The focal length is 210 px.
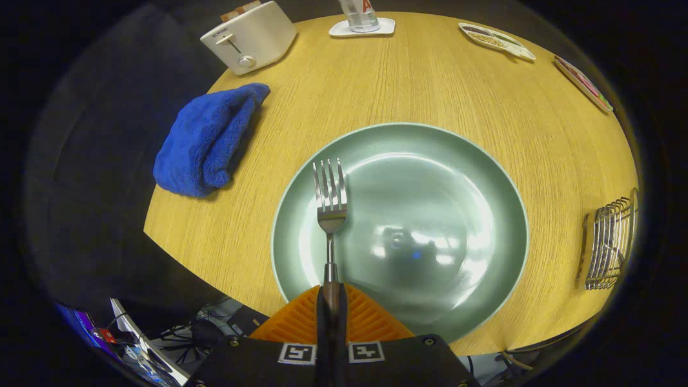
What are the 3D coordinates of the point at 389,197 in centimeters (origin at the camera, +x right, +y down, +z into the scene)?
(3.7, 0.3, 17.0)

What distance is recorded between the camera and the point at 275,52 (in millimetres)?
298

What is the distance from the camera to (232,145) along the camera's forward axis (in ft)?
0.702

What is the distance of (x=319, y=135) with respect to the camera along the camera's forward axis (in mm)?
225

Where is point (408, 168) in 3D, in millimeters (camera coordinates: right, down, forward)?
(55, -24, 174)

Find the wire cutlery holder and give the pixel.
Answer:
[609, 243]

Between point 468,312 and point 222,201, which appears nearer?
point 468,312

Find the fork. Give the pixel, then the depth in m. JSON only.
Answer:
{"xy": [330, 205], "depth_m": 0.164}

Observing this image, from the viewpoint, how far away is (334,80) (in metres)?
0.263

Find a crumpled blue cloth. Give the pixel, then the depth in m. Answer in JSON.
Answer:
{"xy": [206, 142], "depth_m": 0.193}

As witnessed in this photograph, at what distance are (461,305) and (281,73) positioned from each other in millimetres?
440

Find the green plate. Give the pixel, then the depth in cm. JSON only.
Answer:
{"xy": [470, 177], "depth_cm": 15.2}

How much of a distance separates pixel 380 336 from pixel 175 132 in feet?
1.118

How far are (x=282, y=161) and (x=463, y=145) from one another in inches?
7.15

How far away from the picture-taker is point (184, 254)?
21.6 cm

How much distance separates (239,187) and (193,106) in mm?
156

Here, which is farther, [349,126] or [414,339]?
[349,126]

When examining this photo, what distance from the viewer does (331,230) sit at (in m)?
0.152

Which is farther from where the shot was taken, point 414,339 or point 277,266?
point 277,266

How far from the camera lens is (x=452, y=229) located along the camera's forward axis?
0.147 metres

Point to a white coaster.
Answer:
[386, 27]

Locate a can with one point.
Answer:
[354, 2]

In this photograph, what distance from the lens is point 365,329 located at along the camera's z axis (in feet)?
0.268
